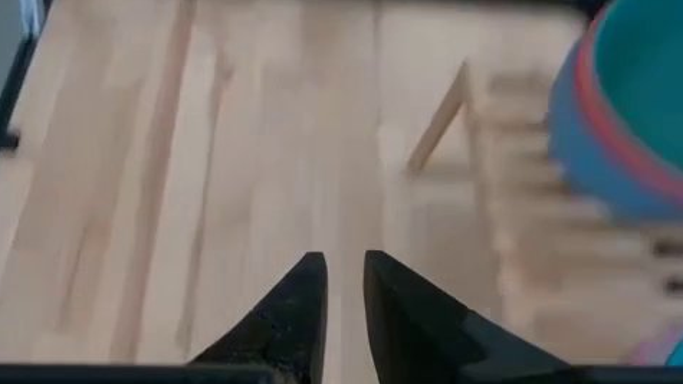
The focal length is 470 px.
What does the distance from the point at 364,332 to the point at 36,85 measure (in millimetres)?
462

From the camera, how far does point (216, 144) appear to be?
1.667 ft

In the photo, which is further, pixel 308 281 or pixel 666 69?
pixel 666 69

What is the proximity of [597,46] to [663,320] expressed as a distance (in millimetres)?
178

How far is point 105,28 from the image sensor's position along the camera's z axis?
55.5 cm

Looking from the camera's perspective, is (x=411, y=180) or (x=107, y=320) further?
(x=411, y=180)

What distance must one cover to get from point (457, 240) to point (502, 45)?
28.9cm

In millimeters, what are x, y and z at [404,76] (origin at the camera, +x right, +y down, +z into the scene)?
(76, -143, 584)

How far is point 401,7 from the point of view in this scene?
634mm

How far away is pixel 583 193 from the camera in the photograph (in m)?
0.32

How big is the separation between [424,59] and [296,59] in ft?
0.53

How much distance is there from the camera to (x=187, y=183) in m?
0.48

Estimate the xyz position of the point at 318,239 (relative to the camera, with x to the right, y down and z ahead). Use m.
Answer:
(-0.025, 0.049, 0.478)

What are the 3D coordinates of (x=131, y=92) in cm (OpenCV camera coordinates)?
(-24.7, -11.7, 52.0)

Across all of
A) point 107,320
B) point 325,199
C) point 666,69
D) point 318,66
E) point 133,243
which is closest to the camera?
point 666,69

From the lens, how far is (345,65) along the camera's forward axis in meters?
0.58

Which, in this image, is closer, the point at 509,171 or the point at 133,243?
the point at 509,171

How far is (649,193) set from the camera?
27.2cm

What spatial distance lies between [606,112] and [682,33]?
116mm

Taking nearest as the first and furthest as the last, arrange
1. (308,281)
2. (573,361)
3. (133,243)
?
(308,281) → (573,361) → (133,243)

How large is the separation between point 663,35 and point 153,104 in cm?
47.1

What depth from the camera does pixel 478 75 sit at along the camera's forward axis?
1.243ft

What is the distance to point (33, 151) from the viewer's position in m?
0.47
